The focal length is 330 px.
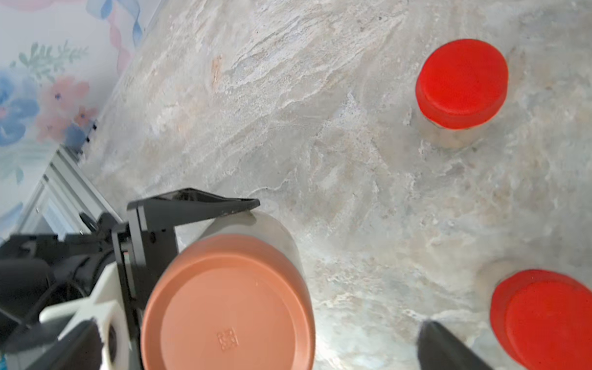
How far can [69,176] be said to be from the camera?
65.5 centimetres

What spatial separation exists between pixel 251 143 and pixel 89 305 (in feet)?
1.166

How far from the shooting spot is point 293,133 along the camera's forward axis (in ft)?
1.582

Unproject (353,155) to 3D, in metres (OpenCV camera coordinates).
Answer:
(0.074, -0.038, 0.447)

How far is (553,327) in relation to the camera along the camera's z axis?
25.5 centimetres

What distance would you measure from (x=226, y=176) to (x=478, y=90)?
356mm

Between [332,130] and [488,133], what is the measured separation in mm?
182

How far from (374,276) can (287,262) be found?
0.931 feet

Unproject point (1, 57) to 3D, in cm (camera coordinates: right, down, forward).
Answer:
(-50.1, -20.2, 49.4)

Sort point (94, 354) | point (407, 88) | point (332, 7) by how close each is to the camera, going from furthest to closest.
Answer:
point (332, 7) → point (407, 88) → point (94, 354)

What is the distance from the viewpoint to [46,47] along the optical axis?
542 mm

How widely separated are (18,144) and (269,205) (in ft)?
1.720

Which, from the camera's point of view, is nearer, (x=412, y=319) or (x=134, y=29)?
(x=412, y=319)

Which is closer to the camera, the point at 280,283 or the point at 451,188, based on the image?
the point at 280,283

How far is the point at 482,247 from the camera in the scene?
0.388 m

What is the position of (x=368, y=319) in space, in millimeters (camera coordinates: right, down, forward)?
(83, 148, 423)

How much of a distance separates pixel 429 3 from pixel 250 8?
28.0 cm

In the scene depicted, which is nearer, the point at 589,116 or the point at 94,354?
the point at 94,354

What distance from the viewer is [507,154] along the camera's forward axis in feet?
1.271

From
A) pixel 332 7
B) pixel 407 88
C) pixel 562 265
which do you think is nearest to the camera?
pixel 562 265

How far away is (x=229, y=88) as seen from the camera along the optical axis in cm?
53.3

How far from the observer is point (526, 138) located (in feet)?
1.254

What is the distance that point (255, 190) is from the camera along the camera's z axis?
0.496 m
